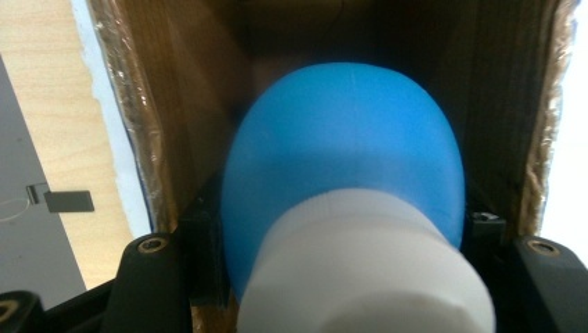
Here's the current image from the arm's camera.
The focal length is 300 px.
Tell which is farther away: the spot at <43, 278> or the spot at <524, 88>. The spot at <43, 278>.
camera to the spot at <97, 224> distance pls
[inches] 11.4 inches.
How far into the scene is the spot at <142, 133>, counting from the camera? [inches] 2.9 inches.
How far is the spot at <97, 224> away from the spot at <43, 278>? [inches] 4.5 inches.
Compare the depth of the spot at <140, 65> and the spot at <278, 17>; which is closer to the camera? The spot at <140, 65>.
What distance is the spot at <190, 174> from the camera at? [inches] 3.2 inches.
